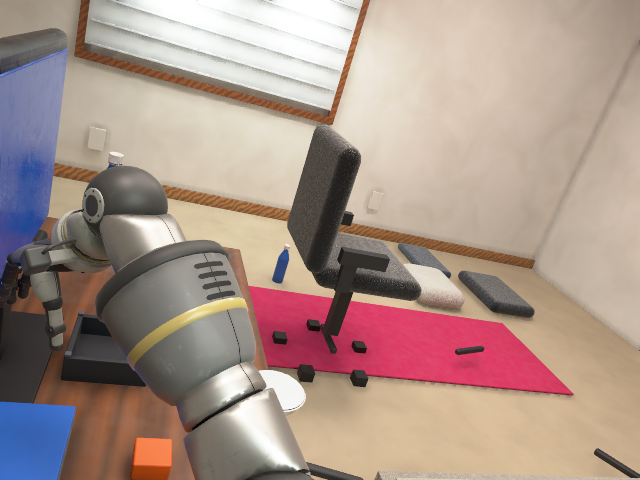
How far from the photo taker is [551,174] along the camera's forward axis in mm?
4604

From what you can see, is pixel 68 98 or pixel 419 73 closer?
pixel 68 98

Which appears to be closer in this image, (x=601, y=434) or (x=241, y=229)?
(x=601, y=434)

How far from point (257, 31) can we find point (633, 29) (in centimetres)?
308.5

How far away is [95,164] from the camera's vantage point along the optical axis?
3646mm

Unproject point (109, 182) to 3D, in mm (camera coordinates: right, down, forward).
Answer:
(-181, -50, 445)

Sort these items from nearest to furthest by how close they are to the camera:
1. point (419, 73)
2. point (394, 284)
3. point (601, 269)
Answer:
1. point (394, 284)
2. point (419, 73)
3. point (601, 269)

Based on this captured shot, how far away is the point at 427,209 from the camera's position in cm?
444.5

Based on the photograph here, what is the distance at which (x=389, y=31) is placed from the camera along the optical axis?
12.327 feet

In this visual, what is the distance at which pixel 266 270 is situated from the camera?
318.7cm

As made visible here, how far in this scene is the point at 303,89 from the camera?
146.95 inches

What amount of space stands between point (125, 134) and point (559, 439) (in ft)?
10.575

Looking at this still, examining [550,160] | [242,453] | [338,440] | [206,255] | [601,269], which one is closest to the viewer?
[242,453]

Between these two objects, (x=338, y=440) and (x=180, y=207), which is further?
(x=180, y=207)

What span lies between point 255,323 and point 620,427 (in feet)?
7.991

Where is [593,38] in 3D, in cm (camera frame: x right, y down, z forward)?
(220.6, -162.6, 416.5)

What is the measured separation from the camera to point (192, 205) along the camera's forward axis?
12.644 ft

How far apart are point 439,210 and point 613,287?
1488 millimetres

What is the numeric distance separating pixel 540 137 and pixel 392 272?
9.565 feet

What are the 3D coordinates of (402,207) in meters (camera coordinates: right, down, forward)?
(0.700, -0.276, 4.378)

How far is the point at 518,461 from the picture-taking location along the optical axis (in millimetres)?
2179

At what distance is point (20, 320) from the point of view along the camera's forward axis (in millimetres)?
902

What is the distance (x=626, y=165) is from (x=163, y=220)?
180.70 inches
